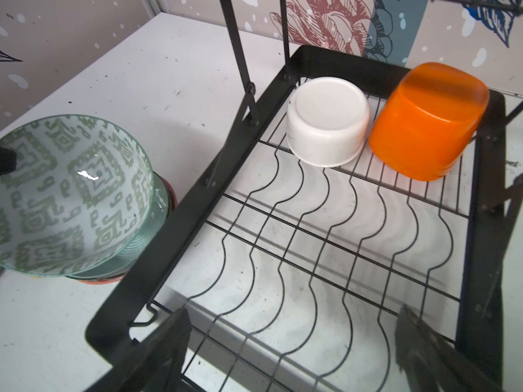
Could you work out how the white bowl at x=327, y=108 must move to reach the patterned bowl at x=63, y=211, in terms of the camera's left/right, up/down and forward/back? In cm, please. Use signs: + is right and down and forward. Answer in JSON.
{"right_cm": -25.0, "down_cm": 11.1, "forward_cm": -6.4}
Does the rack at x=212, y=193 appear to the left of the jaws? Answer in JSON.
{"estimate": true}
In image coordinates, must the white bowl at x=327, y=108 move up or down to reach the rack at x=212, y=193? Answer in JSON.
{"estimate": "down"}
